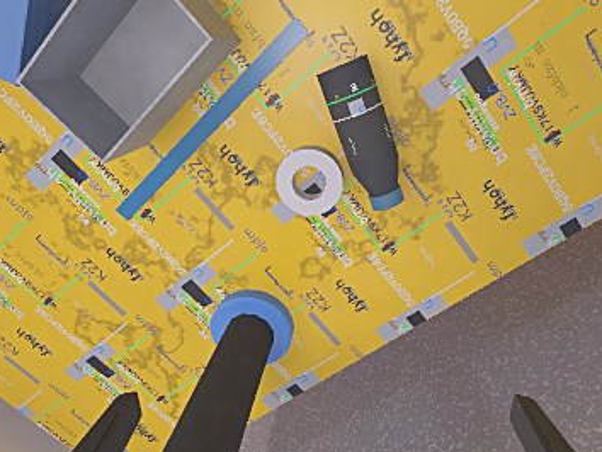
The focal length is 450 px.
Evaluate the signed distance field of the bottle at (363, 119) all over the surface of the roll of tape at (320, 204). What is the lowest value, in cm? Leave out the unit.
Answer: 1.0
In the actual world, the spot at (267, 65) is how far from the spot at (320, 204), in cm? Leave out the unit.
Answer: 12.6
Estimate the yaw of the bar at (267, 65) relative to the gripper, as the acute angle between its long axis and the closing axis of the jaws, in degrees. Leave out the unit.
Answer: 43
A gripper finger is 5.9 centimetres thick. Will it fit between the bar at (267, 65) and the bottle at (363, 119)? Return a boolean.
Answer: false
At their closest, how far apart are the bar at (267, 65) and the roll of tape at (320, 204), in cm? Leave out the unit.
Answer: 5.9
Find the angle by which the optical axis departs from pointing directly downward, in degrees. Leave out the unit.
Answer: 22
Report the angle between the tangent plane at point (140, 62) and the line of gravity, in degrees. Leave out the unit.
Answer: 90
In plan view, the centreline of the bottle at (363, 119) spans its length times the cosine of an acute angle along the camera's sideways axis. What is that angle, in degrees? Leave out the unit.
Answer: 67
